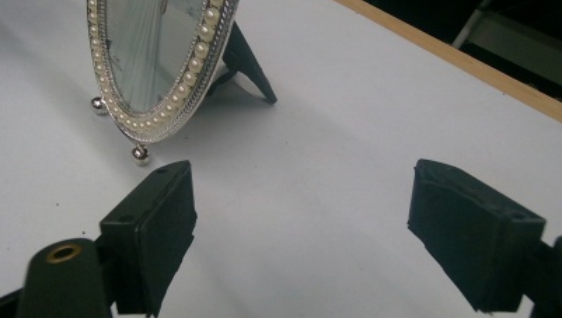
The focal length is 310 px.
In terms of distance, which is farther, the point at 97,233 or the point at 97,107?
the point at 97,107

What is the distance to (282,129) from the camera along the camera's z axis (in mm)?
238

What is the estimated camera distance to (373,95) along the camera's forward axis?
29.1 cm

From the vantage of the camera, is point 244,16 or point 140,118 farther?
point 244,16

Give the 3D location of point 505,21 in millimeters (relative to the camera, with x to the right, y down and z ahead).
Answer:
(1004, -616, 1371)

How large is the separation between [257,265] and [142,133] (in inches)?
3.97

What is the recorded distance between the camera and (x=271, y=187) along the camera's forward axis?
0.20 metres

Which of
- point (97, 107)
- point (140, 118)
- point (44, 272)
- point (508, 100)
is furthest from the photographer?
point (508, 100)

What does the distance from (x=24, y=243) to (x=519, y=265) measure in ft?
0.66

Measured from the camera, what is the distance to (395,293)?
0.17m

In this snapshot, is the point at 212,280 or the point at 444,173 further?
the point at 212,280

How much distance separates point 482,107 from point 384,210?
0.20 m

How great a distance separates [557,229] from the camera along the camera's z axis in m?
0.23

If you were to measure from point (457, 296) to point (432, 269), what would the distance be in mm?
19

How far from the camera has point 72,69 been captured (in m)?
0.24

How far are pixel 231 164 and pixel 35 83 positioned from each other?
0.16 metres

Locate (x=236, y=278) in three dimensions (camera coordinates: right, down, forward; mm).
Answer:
(-24, 63, 161)

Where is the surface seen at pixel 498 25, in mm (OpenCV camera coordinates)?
(985, -605, 1388)

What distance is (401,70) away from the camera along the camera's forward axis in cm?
33.2

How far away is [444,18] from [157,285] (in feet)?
5.82

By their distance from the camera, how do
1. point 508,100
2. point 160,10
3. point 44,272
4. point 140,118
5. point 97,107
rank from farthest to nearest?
1. point 508,100
2. point 97,107
3. point 140,118
4. point 160,10
5. point 44,272

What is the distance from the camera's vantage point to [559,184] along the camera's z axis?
0.26 m

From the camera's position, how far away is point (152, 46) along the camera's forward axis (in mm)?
163
